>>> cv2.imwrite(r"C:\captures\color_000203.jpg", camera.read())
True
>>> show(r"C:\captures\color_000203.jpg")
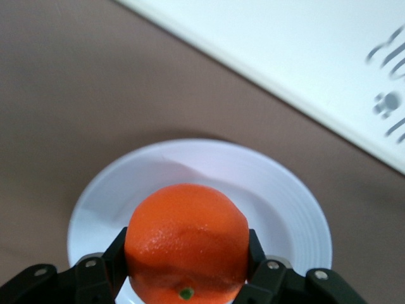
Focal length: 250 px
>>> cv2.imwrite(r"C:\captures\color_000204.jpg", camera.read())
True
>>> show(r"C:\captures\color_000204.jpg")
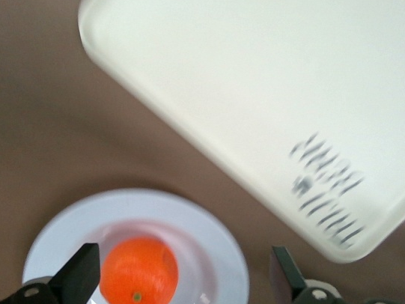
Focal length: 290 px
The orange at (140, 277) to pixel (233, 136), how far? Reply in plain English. Going straight from the orange at (140, 277) to pixel (233, 136) covers 15.1cm.
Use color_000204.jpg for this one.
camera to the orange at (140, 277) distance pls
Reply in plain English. Seen from the camera, the orange at (140, 277) lies at a depth of 24.1cm.
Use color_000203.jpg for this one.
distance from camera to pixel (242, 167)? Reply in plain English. From where the picture was taken, pixel (242, 167) is about 18.8cm away.
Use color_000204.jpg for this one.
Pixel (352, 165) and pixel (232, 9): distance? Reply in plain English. As the crow flies, pixel (352, 165) to pixel (232, 9) is 19.3cm.
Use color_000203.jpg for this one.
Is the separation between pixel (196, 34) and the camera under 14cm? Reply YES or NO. NO
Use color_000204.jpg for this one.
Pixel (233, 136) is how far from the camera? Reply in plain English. In camera coordinates, pixel (233, 136) has a depth of 28.2cm.
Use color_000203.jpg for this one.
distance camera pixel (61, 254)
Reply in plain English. The camera is separated from pixel (61, 254) by 24.3cm.
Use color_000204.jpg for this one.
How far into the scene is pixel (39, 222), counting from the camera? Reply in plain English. Measured from the camera, pixel (39, 222) is 29.3cm away.
